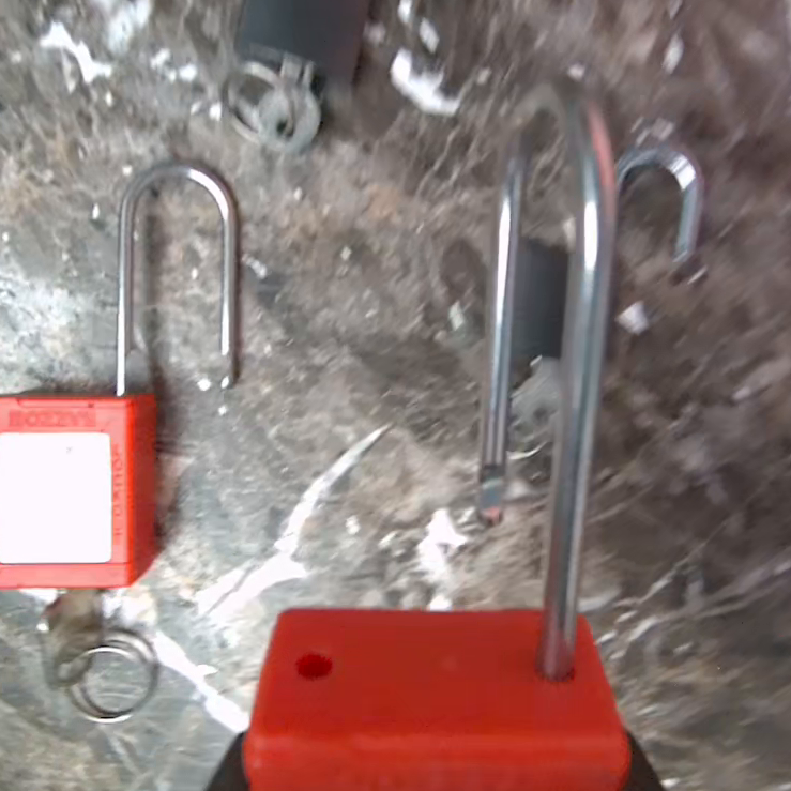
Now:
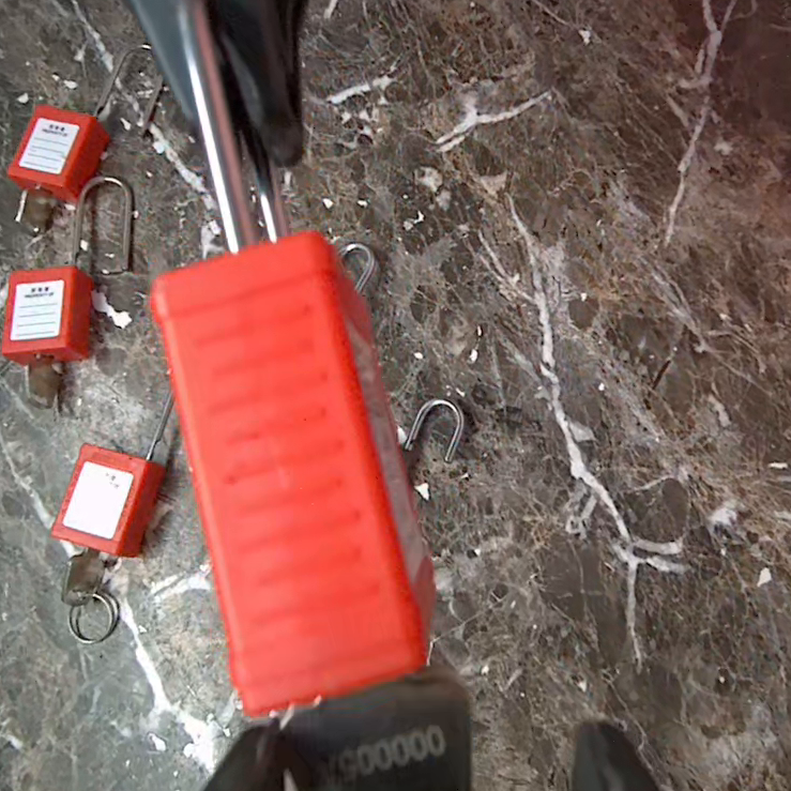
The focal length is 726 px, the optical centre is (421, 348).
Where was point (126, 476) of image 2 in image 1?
[96, 441]
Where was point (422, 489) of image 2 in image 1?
[630, 317]
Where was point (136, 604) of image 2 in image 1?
[182, 634]
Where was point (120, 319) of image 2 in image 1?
out of view
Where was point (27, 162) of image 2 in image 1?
out of view
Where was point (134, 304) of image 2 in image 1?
out of view
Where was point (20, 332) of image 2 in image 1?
out of view
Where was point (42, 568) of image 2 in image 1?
out of view
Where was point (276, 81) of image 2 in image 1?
moved
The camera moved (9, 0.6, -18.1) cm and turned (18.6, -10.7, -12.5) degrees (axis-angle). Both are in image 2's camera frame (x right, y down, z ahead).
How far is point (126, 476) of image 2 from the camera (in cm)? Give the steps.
Same point in image 1: (96, 441)
Lens distortion: small, but non-square pixels can throw off triangulation
Estimated depth ~ 36.2 cm
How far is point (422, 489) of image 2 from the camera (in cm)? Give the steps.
Same point in image 1: (630, 317)
Lens distortion: small, but non-square pixels can throw off triangulation
Estimated depth ~ 36.4 cm
